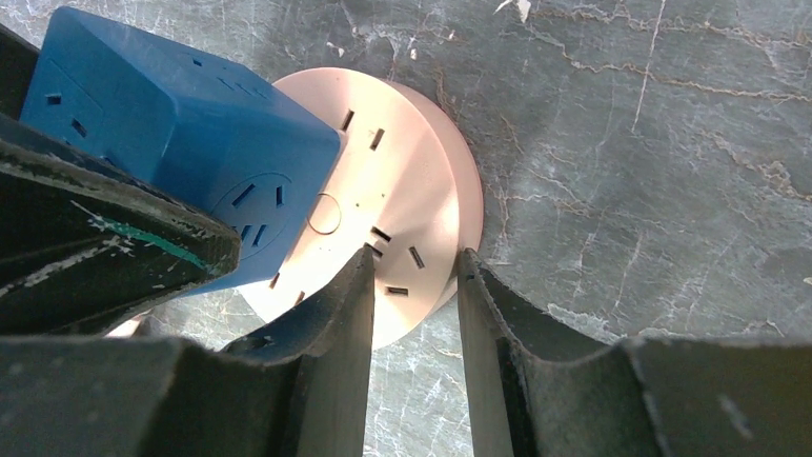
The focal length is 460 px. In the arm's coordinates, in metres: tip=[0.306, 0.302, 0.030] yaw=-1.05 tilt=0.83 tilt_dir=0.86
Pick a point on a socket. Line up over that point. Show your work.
Socket: pixel (401, 198)
Going straight down, the gripper lands at: (417, 256)
Gap right in the picture ≈ -0.004 m
Gap up in the picture ≈ 0.019 m
Picture right, in the arm's axes = (cos(yaw), sin(yaw)) = (cos(-1.05), sin(-1.05)) = (0.498, -0.867)
Picture up, in the arm's axes = (-sin(yaw), cos(yaw)) = (0.867, 0.498)
Move = gap right × picture right + gap up × picture up = -0.004 × (0.498, -0.867) + 0.019 × (0.867, 0.498) = (0.014, 0.013) m
Target = tip + move = (0.306, 0.302) + (0.014, 0.013) = (0.320, 0.315) m
Distance to move = √(0.014² + 0.013²) = 0.019 m
Lined up before moving (within 0.02 m)? 0.019 < 0.02, so yes
